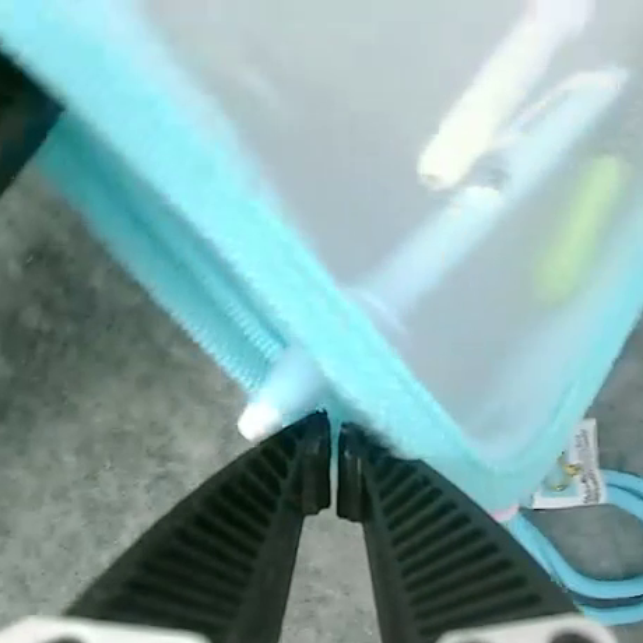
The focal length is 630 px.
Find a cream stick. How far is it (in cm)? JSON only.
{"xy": [491, 98], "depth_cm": 19.4}
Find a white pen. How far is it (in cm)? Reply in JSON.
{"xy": [484, 210], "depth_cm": 19.4}
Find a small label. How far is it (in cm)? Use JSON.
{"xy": [571, 475], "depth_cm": 21.3}
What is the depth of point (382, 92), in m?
0.19
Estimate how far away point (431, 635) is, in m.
0.08
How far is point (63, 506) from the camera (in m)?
0.19
